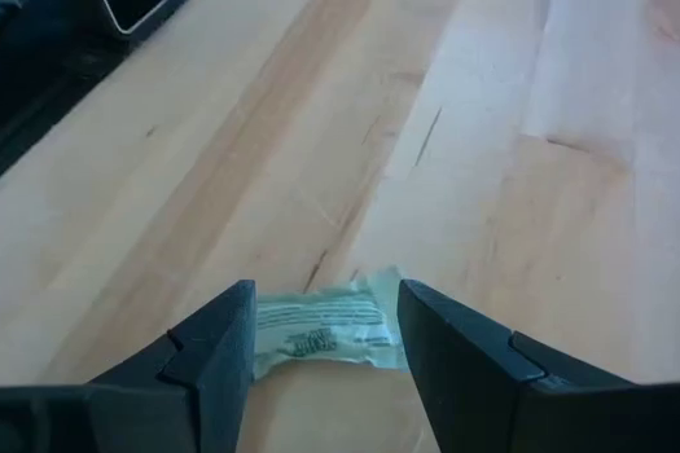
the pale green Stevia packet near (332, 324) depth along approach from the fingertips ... 0.8 cm
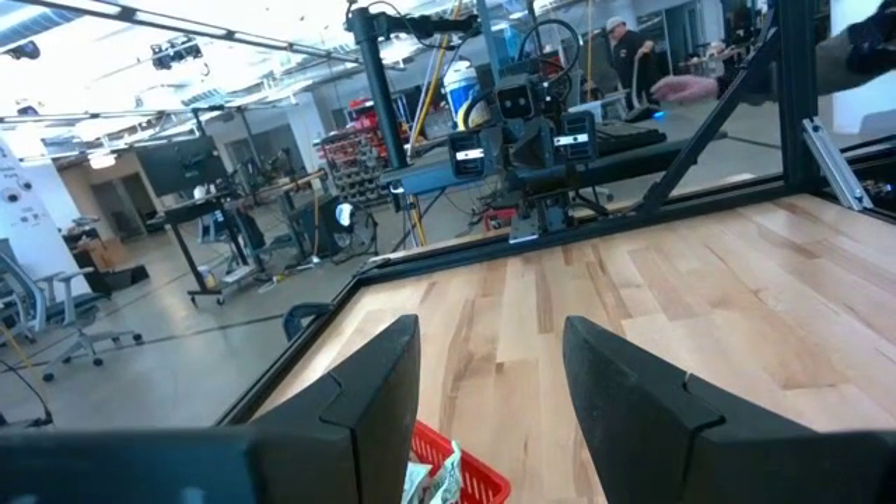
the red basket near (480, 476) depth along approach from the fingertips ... 10.6 cm
